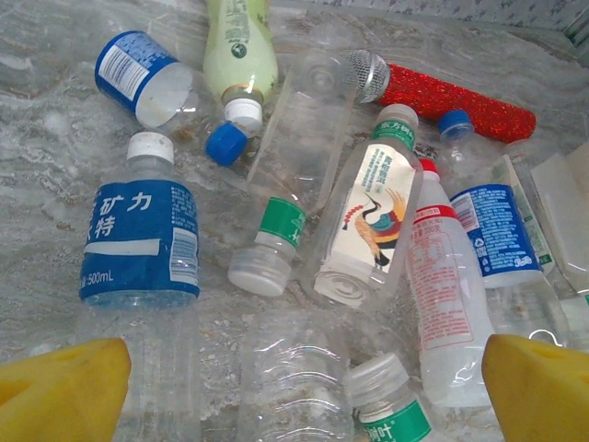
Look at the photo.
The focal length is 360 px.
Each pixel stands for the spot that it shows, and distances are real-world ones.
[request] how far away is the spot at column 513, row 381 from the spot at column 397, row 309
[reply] 21.7 centimeters
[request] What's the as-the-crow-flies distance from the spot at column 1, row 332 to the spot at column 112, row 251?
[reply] 9.3 centimeters
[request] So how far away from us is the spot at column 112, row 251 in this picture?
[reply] 19.3 centimeters
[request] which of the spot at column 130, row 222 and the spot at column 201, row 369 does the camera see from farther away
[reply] The spot at column 201, row 369
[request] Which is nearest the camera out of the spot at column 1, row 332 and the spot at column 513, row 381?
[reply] The spot at column 513, row 381
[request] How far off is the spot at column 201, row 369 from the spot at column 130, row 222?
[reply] 10.6 centimeters
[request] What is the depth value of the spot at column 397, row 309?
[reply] 29.2 centimeters
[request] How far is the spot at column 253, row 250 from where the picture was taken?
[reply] 23.0 centimeters
